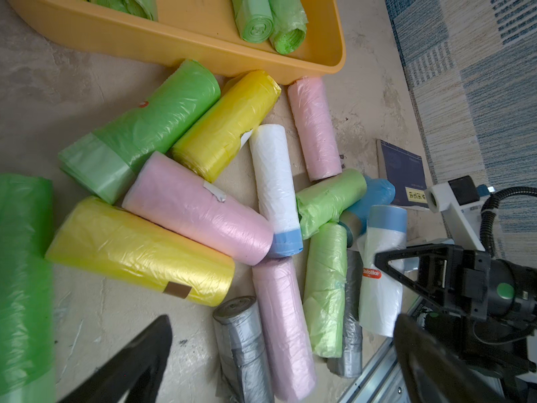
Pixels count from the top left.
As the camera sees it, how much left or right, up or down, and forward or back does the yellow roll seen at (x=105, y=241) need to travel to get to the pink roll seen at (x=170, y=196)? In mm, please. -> 32 to the right, 29 up, 26 forward
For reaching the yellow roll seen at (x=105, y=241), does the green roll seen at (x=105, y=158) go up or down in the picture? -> down
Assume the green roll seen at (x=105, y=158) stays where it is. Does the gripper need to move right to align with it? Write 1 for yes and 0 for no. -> 0
